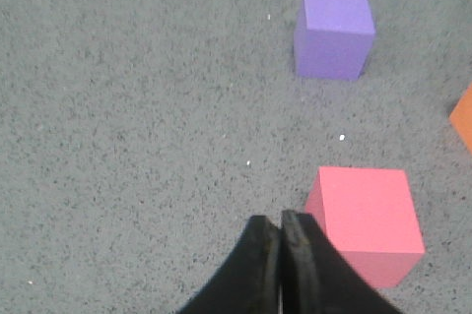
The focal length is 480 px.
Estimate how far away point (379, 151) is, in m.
0.413
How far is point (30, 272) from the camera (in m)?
0.314
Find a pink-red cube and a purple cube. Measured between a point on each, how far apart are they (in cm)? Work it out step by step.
Pink-red cube: at (362, 207), depth: about 30.6 cm
Purple cube: at (333, 37), depth: about 41.9 cm
Offset in the image plane: about 13.0 cm
Depth offset = 41.9 - 30.6 = 11.3 cm
Distance = sqrt(offset in the image plane^2 + depth offset^2) = sqrt(13.0^2 + 11.3^2) = 17.2 cm
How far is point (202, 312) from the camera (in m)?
0.075
